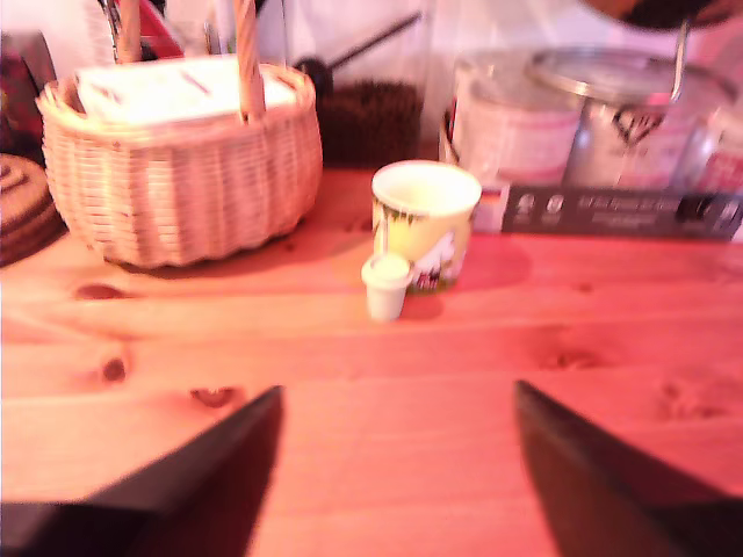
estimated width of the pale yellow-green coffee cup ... 7.2 cm
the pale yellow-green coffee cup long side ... 10.6 cm
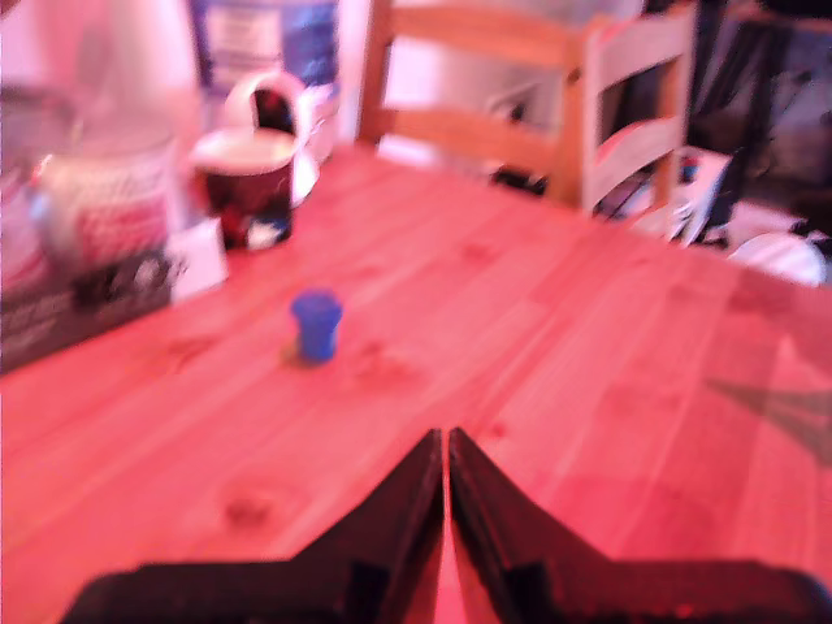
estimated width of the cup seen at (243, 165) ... 7.0 cm
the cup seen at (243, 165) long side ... 10.9 cm
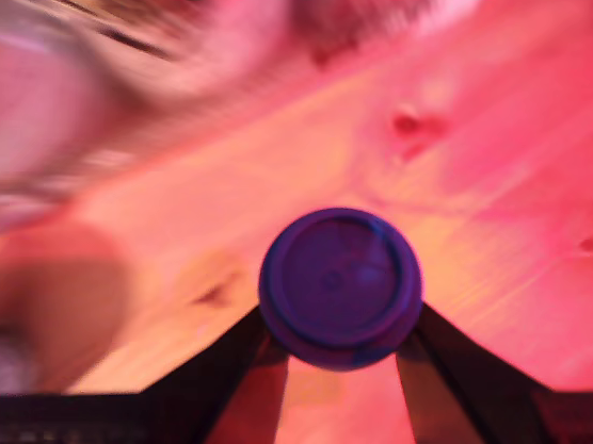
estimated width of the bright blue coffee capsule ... 3.2 cm
